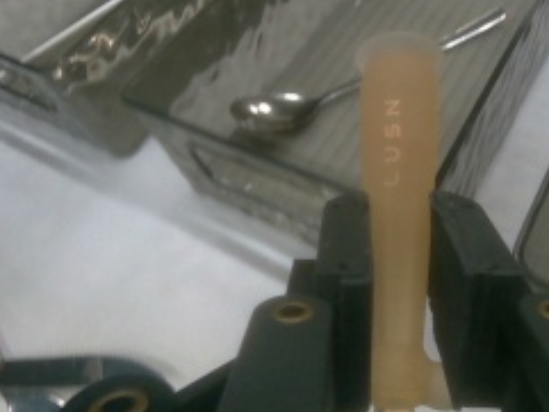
Checking: how far is the spot at column 117, row 153 from my camera right now? Round it.
approx. 0.32 metres
What's farther from the viewpoint: the spot at column 55, row 221 or the spot at column 203, row 155?
the spot at column 55, row 221
So how far away from us is the spot at column 137, row 297 in this picture? Round it.
approx. 0.27 metres
depth of the spot at column 515, row 71
Round it.
approx. 0.21 metres
How far do you reckon the spot at column 115, row 310 is from the spot at column 55, row 221? Round it.
approx. 0.08 metres
Guess how far the spot at column 115, row 310 is from the lens. Round it.
approx. 0.27 metres
